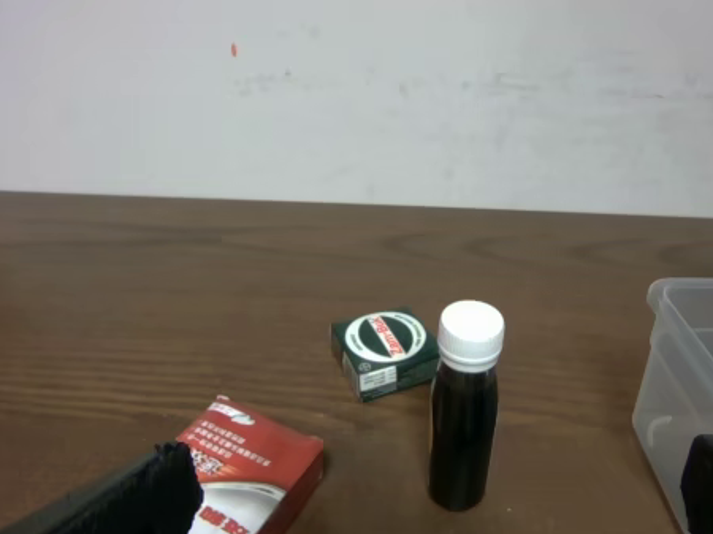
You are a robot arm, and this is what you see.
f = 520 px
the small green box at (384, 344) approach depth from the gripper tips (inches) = 8.9
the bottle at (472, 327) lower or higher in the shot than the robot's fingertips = higher
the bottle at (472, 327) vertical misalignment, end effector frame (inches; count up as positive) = -1.8
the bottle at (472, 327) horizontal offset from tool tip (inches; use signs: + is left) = -0.8
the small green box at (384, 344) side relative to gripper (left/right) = left
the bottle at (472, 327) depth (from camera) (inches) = 9.0
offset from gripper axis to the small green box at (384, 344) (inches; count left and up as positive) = [1.2, -4.7]
